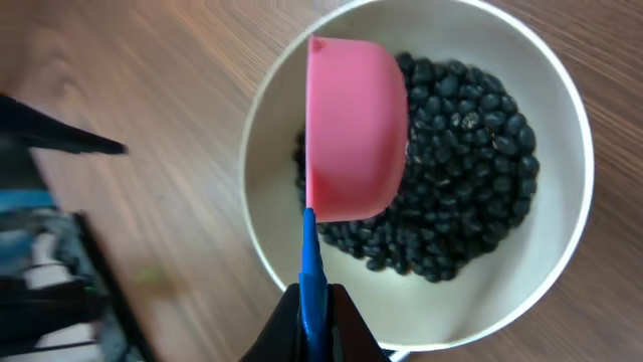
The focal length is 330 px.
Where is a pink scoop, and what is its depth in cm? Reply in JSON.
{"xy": [356, 89], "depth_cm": 11.8}
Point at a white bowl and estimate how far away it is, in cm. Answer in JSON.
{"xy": [423, 316], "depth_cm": 16.9}
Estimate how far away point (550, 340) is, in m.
0.202
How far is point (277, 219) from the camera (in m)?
0.206
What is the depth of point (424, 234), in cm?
18.7
